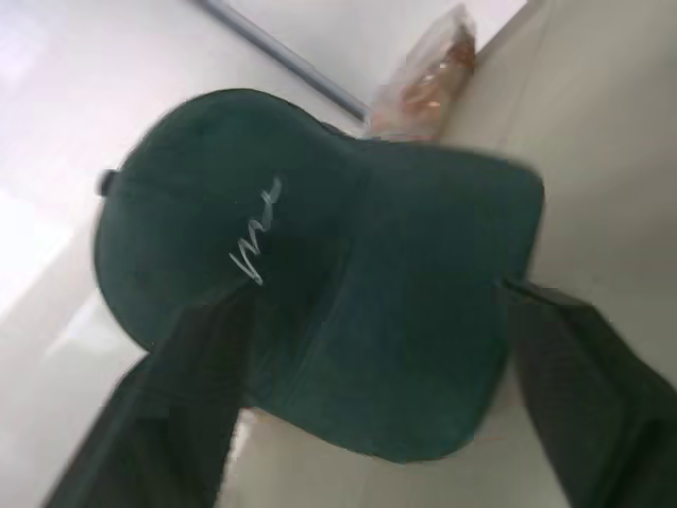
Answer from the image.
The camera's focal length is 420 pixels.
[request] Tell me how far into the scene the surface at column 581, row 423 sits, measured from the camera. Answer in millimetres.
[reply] Approximately 71 millimetres.
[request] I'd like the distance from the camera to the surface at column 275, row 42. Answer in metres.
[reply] Approximately 0.793 metres.
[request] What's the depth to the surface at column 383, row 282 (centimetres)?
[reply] Approximately 15.9 centimetres.
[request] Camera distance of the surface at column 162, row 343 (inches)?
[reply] Approximately 2.7 inches.
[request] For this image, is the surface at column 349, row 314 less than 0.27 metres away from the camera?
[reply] Yes.
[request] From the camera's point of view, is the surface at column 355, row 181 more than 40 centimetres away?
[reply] No.
